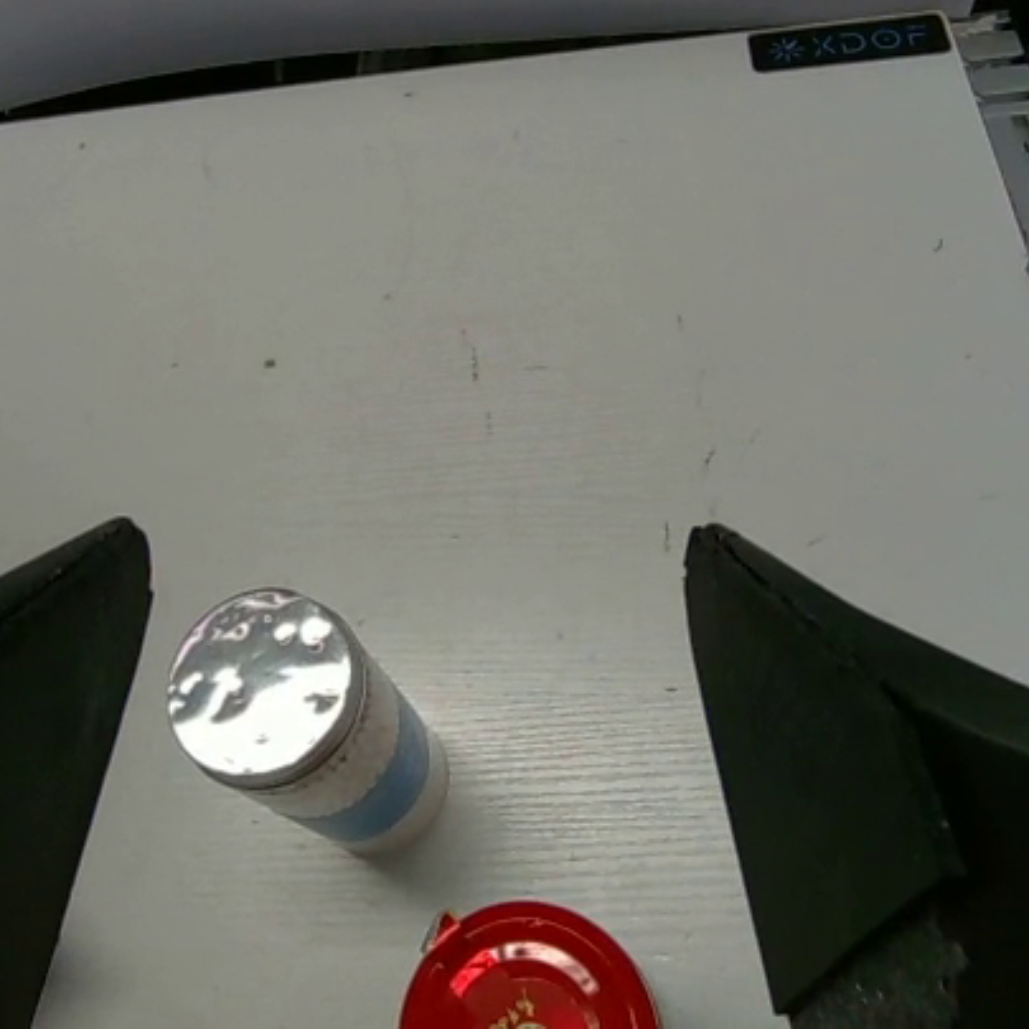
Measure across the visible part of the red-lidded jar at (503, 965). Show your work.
True span ≈ 5.4 cm
Endpoints: (420, 965), (633, 965)
Span in the image = 633 - 420 = 213 px
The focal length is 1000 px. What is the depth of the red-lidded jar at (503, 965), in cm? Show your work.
Distance = focal length * true span / span in the image = 1000 * 5.4 / 213 = 25.4 cm
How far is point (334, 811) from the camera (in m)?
0.317
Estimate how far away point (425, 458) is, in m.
0.488
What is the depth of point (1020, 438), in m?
0.440
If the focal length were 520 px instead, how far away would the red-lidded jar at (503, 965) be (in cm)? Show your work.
Distance = focal length * true span / span in the image = 520 * 5.4 / 213 = 13.2 cm
